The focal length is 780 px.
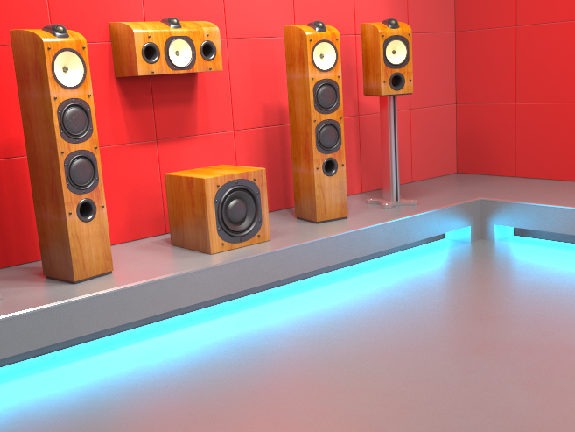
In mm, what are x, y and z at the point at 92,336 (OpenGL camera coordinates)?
(-830, -510, -3284)

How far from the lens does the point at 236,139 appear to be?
14.5 feet

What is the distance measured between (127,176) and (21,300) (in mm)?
1098

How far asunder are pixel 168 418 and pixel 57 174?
1206 millimetres

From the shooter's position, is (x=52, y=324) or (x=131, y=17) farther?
(x=131, y=17)

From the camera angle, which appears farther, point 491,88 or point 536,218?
point 491,88

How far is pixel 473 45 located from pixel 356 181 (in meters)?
1.34

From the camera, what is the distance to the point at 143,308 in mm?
3204

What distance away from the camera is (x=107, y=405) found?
2606mm

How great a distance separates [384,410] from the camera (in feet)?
7.98

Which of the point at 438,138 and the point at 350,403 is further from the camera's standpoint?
the point at 438,138

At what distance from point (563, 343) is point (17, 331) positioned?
2.04 metres

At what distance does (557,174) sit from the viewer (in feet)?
16.8

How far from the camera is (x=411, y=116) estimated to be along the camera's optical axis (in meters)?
5.34

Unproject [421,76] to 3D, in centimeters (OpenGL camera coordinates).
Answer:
(92, 95, -537)

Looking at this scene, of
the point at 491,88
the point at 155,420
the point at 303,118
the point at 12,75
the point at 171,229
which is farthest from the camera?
the point at 491,88

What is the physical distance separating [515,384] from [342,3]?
296 centimetres

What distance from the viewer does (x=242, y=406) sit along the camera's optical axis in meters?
2.53

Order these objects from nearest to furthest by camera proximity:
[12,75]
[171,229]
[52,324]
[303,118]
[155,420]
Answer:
[155,420], [52,324], [12,75], [171,229], [303,118]

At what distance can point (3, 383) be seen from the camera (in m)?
2.86

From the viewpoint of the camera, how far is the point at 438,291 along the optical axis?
3673 mm

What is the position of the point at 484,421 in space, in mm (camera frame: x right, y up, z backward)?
(594, -620, -2311)

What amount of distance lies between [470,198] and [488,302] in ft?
4.32
